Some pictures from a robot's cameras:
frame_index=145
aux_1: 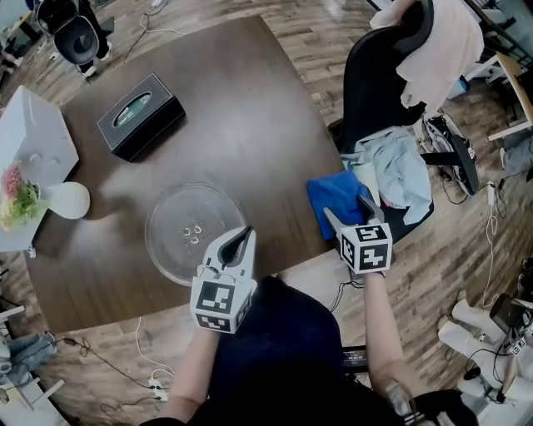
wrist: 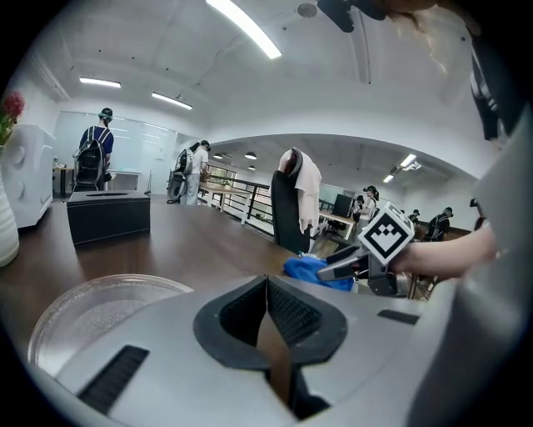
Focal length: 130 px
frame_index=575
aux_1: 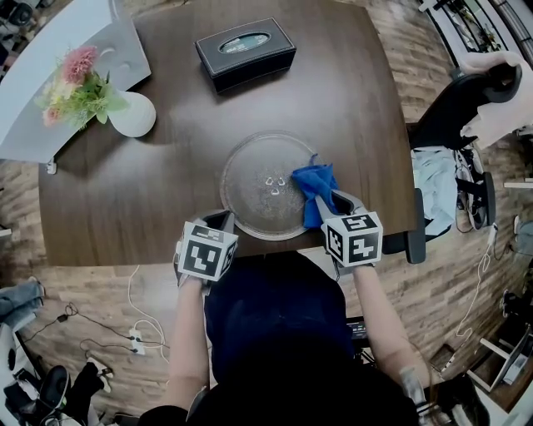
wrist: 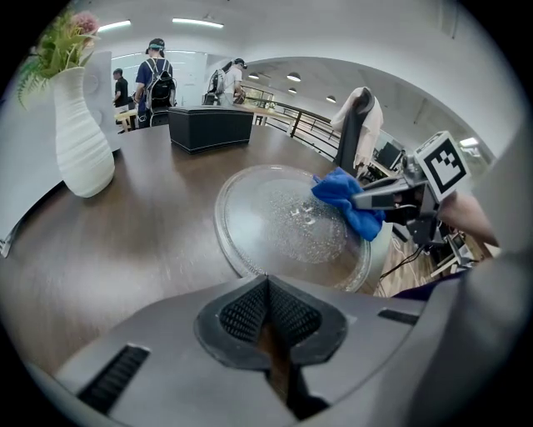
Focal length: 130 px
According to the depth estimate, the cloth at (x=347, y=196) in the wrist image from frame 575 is 0.2 meters from the camera.
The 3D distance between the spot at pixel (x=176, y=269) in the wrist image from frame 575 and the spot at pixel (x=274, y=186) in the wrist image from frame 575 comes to 0.2 meters.
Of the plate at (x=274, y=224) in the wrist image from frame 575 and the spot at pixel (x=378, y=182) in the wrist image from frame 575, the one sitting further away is the spot at pixel (x=378, y=182) in the wrist image from frame 575.
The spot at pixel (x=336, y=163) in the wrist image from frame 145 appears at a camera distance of 3.4 meters.
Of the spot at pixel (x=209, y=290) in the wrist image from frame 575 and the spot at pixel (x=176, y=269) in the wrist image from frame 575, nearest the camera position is the spot at pixel (x=209, y=290) in the wrist image from frame 575.
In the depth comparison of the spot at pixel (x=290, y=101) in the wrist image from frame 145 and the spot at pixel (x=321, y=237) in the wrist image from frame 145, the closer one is the spot at pixel (x=290, y=101) in the wrist image from frame 145.
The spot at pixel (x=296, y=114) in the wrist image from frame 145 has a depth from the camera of 2.2 meters.
